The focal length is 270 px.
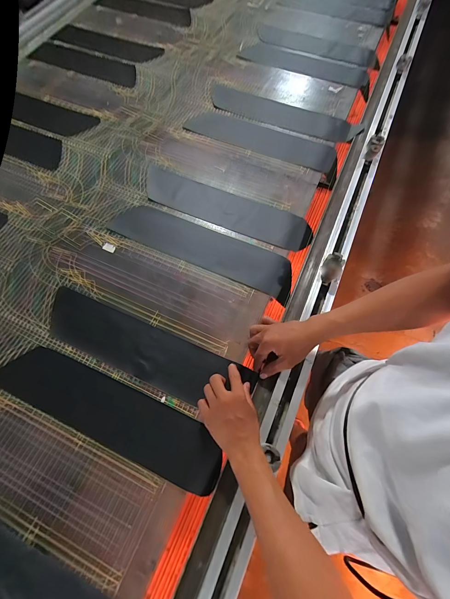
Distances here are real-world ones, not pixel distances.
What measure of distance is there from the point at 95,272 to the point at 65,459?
37.3 centimetres

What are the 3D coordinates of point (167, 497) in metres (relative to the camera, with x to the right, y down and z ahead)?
(-0.097, 0.332, 0.449)

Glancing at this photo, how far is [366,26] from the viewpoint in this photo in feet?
3.296

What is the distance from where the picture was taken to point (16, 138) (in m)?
0.777

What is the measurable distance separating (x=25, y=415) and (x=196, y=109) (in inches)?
35.71

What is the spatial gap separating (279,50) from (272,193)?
64.6 cm

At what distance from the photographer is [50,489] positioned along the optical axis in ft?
1.496

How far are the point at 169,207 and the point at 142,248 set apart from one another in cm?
13.4

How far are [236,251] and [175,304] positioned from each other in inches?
7.48

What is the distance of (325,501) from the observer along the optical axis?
409 millimetres

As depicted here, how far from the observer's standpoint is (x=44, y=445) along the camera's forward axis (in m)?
0.482

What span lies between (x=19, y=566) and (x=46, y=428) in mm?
192

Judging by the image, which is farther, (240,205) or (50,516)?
(240,205)

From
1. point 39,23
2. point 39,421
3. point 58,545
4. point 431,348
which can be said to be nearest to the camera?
point 431,348

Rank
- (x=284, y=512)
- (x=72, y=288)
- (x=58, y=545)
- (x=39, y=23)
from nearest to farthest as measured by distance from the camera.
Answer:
(x=284, y=512) < (x=58, y=545) < (x=72, y=288) < (x=39, y=23)

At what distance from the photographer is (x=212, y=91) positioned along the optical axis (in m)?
0.848

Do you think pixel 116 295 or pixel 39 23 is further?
pixel 39 23

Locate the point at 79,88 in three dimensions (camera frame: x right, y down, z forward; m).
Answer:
(-0.462, -0.671, 0.852)

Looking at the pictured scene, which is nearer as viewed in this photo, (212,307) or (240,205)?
(212,307)

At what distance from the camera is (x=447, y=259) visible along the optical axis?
1.574 metres

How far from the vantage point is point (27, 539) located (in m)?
0.428

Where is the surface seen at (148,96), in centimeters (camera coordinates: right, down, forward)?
(-23.5, -62.4, 82.4)

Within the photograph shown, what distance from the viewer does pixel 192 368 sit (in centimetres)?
53.7
